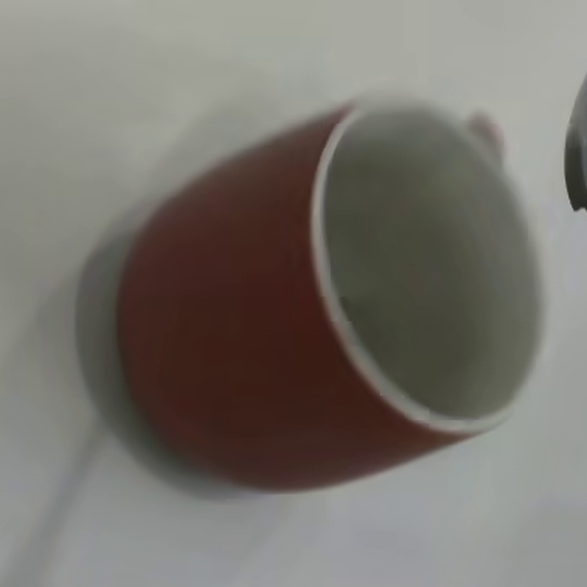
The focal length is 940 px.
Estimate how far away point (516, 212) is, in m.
0.249
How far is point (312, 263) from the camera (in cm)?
19.7
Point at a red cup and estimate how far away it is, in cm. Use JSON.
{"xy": [328, 305], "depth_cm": 19.7}
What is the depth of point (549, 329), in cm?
40.1
